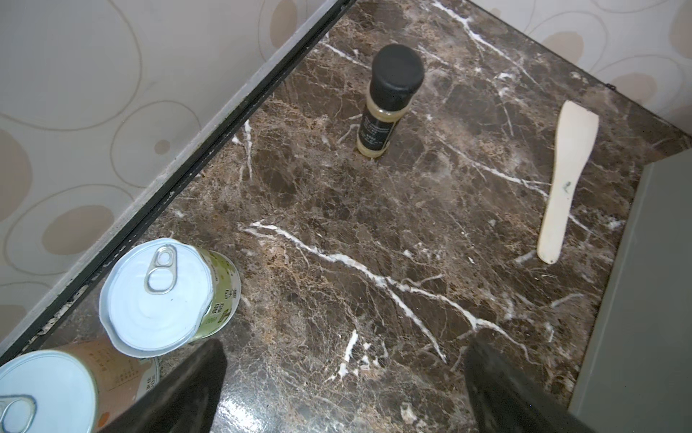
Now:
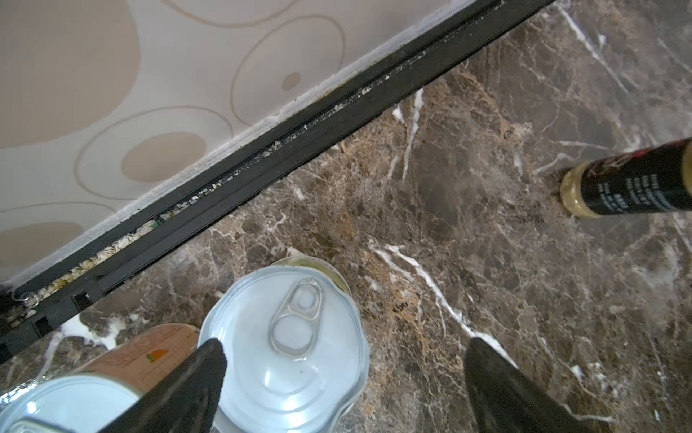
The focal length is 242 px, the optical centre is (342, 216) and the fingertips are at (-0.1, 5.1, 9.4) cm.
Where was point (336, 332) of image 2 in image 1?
[188, 269]
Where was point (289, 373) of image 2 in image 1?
[164, 303]
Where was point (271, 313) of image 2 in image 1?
[144, 273]
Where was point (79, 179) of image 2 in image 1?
[11, 263]
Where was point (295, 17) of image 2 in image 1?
[138, 108]
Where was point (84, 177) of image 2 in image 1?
[15, 261]
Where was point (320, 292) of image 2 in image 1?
[173, 250]
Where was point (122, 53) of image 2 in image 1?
[15, 164]
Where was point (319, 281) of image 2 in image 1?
[172, 245]
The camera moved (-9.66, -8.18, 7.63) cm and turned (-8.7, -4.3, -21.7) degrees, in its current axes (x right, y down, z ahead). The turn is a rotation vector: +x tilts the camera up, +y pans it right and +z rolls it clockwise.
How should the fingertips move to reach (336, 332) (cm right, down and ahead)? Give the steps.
In image 1: (188, 269)
Lens distortion: small
With the camera's turn undone = (188, 269) rotated by (8.7, 4.3, 21.7) degrees = (211, 177)
Shift in y = 177 - 332 = -155 px
Pixels from centre = 177 - 216 = -39 px
Depth = (focal length * move down - pixels from centre * move ahead) / shift = (242 * (-8.18) - (-39) * 7.63) / (-155) = (-1979.56 - (-297.57)) / (-155) = -1681.99 / (-155) = 10.9 cm
Right of the camera ≈ -0.3 cm
Down from the camera ≈ 4.8 cm
Offset = (right, down, depth) - fingertips = (-0.3, 4.8, 10.9) - (-0.1, 5.1, 9.4) = (-0.2, -0.3, 1.5) cm
Is that point where the fingertips would close? maybe
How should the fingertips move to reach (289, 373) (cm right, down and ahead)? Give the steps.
In image 1: (164, 303)
Lens distortion: small
With the camera's turn undone = (164, 303) rotated by (8.7, 4.3, 21.7) degrees = (182, 198)
Shift in y = 198 - 373 = -175 px
Pixels from centre = 198 - 216 = -18 px
Depth = (focal length * move down - pixels from centre * move ahead) / shift = (242 * (-8.18) - (-18) * 7.63) / (-175) = (-1979.56 - (-137.34)) / (-175) = -1842.22 / (-175) = 10.5 cm
Right of the camera ≈ -2.3 cm
Down from the camera ≈ 6.3 cm
Offset = (right, down, depth) - fingertips = (-2.3, 6.3, 10.5) - (-0.1, 5.1, 9.4) = (-2.2, 1.2, 1.1) cm
Is that point where the fingertips would close? maybe
